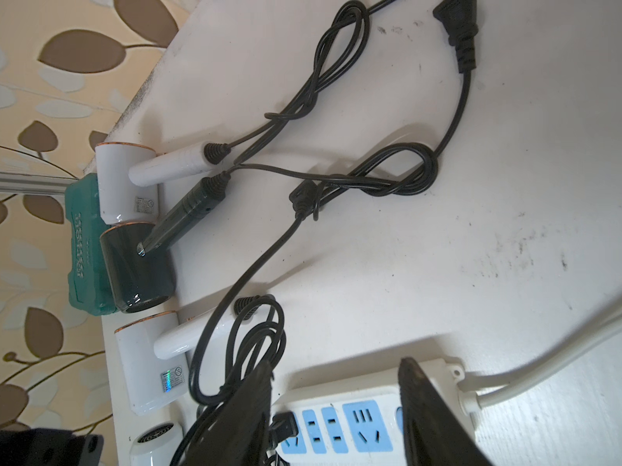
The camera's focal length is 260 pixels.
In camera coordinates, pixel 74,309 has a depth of 0.665 metres.
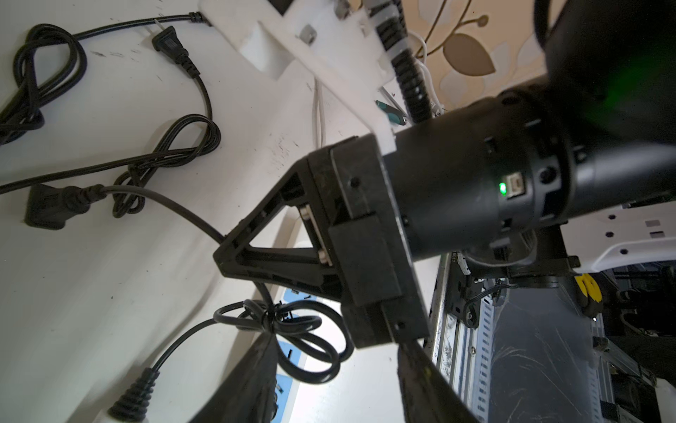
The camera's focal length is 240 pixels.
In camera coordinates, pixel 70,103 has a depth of 0.211 metres.
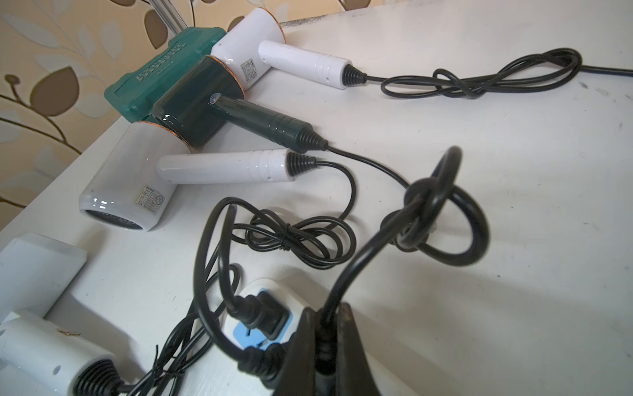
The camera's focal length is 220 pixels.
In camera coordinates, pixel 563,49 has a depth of 0.204 metres.
